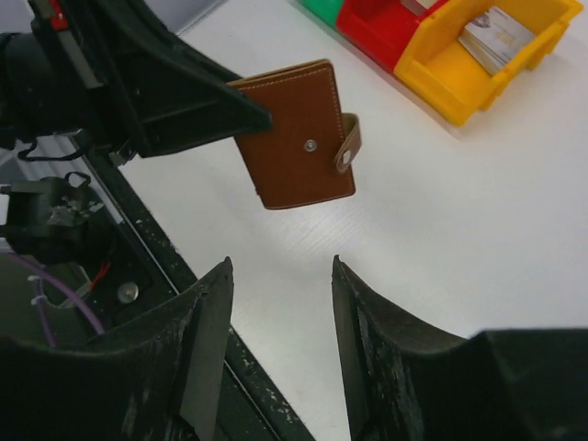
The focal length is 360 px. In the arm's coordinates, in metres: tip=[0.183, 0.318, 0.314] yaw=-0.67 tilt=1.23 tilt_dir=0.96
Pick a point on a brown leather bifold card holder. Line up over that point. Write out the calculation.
Brown leather bifold card holder: pixel (297, 161)
Spot straight below the gripper: (334, 324)
Offset right in the image ≈ -0.005 m
Offset up in the image ≈ 0.095 m
Image right, in the arm's axes = (cos(yaw), sin(yaw)) = (cos(-0.67), sin(-0.67)) = (0.784, -0.621)
Image up, in the arm's axes = (-sin(yaw), cos(yaw)) = (0.621, 0.784)
Move = offset right × image right + offset up × image up = -0.005 × (0.784, -0.621) + 0.095 × (0.621, 0.784) = (0.055, 0.078) m
New position = tip + move = (0.183, 0.318) + (0.055, 0.078) = (0.238, 0.396) m
Distance to move = √(0.055² + 0.078²) = 0.095 m
Lined up already (within 0.02 m)? 0.095 ≥ 0.02, so no
